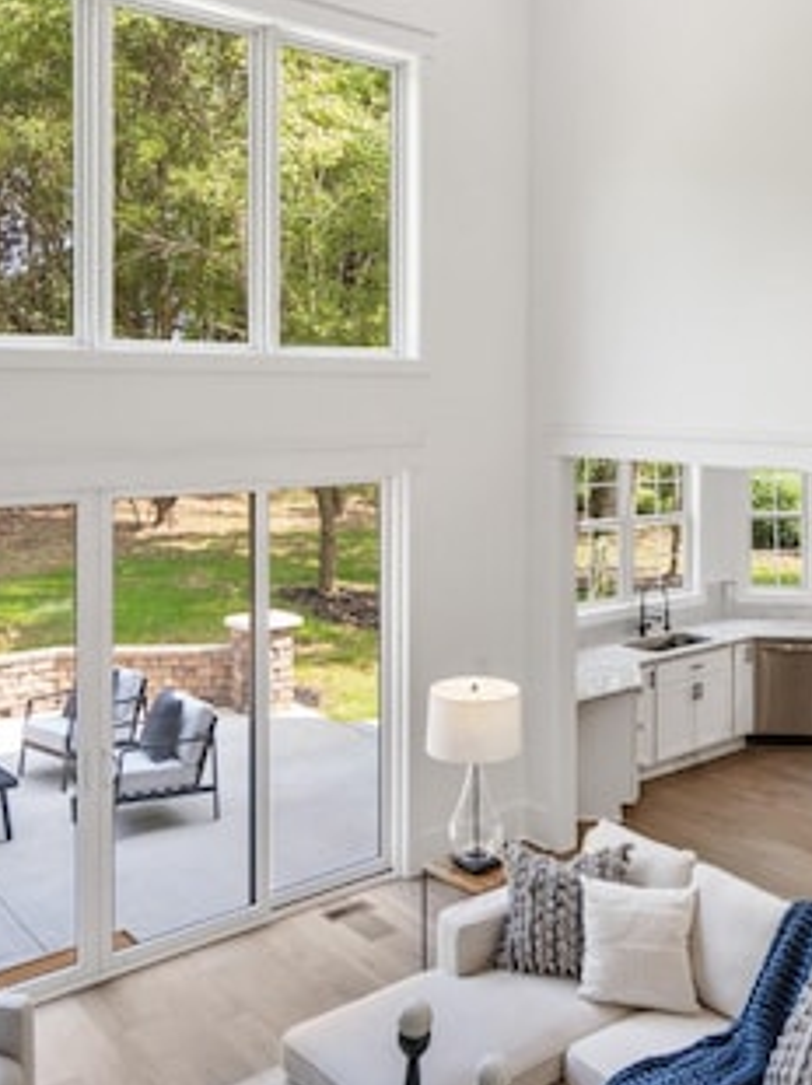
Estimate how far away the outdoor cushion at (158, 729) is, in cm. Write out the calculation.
Opposite edges: (171, 688), (155, 761)
Real span ≈ 37.9 cm
Apparent span = √((171 - 155)² + (761 - 688)²) = 75 px
Focal length ≈ 1140 px
Depth = focal length · real span / apparent span = 1140 · 37.9 / 75 = 576.1 cm
